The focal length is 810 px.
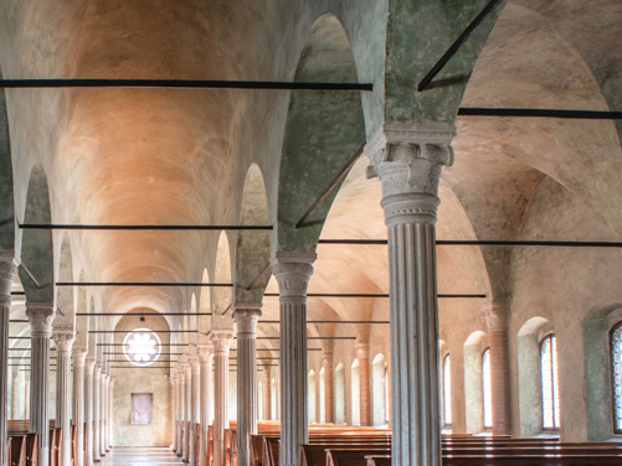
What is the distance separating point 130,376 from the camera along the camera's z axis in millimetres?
37437

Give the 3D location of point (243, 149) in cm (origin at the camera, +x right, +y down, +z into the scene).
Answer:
(-94, -112, 1113)

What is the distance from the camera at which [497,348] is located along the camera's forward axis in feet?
53.8

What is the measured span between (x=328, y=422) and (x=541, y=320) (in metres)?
14.2

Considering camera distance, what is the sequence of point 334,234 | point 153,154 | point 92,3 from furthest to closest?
point 334,234 > point 153,154 > point 92,3

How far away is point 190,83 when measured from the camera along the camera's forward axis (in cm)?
570

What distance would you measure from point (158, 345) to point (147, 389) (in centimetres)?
374

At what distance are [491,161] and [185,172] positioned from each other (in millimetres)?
5196

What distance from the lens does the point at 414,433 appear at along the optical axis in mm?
4804

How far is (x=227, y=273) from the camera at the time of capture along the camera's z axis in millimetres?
15143

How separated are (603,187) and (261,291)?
15.7 feet

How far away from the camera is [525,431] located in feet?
52.8

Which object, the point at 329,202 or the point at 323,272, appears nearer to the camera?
the point at 329,202

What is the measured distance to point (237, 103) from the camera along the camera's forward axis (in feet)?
37.0

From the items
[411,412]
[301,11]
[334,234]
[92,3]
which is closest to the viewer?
[411,412]

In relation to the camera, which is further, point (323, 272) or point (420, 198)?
point (323, 272)

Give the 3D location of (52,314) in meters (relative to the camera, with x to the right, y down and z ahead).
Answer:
(-3.85, 1.20, 11.62)

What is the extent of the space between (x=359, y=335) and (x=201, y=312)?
6997 millimetres

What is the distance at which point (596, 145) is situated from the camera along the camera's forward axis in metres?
11.4

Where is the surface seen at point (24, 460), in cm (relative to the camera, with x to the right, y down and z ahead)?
(-346, 276, 919)

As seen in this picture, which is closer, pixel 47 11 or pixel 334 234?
pixel 47 11

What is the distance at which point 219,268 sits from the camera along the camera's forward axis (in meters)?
15.5

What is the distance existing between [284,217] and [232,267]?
366 centimetres
